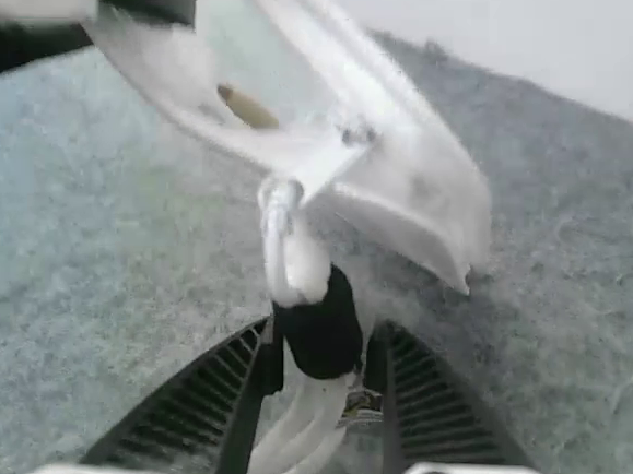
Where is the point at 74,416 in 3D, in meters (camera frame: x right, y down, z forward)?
(-0.108, 0.080, 0.224)

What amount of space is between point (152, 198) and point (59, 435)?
0.160 meters

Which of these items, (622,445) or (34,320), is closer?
(622,445)

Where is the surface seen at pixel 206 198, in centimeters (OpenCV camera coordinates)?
(-7.4, -2.6, 33.0)

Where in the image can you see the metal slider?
[280,197]

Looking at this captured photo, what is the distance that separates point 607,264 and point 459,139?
5.71 inches

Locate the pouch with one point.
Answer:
[402,174]

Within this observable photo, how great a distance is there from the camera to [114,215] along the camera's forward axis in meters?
0.321

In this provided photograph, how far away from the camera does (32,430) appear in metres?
0.220

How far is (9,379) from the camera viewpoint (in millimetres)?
239

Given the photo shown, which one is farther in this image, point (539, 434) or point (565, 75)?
point (565, 75)

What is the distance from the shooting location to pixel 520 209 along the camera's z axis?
31.6 cm

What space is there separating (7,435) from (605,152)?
400 millimetres

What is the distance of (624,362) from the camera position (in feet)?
0.757

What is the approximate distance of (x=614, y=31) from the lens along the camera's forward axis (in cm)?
35.8

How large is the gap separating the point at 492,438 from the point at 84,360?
0.214 meters

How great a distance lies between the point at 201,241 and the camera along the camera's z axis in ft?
0.985

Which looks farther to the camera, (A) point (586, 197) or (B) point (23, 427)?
(A) point (586, 197)

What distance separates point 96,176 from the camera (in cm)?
35.2
